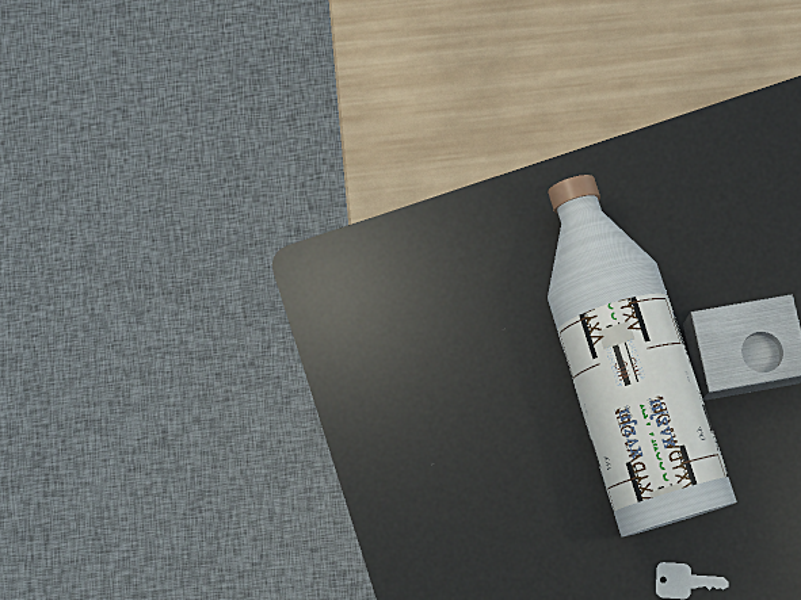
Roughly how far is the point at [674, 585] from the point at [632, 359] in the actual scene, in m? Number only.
0.144

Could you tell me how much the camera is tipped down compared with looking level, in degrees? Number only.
76

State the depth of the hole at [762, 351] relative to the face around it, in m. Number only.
0.010

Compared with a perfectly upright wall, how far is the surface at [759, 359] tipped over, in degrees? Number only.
90

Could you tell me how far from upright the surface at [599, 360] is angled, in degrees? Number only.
55

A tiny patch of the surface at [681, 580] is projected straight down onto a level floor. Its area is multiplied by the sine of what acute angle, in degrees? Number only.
90

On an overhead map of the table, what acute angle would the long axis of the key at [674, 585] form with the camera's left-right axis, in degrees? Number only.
5

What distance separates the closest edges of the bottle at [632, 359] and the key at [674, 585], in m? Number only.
0.020

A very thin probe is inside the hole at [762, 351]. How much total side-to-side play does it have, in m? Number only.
0.025

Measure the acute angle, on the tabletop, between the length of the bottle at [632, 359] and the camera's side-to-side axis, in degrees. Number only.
75

